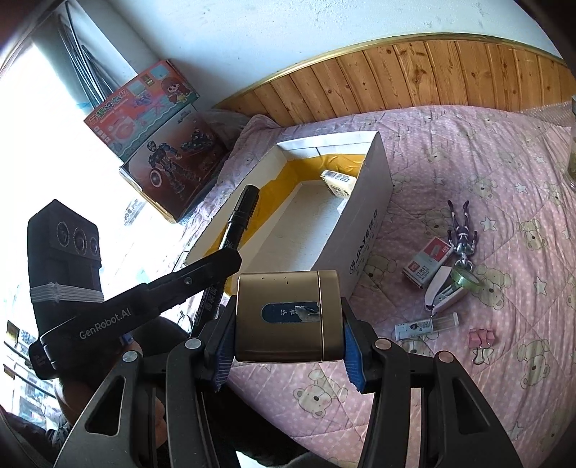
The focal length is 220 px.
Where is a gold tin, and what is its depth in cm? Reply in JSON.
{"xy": [284, 316], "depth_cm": 9.8}
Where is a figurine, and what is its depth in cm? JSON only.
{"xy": [464, 230], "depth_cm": 23.6}
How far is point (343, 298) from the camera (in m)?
0.10
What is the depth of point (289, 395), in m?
0.24
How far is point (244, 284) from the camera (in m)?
0.11
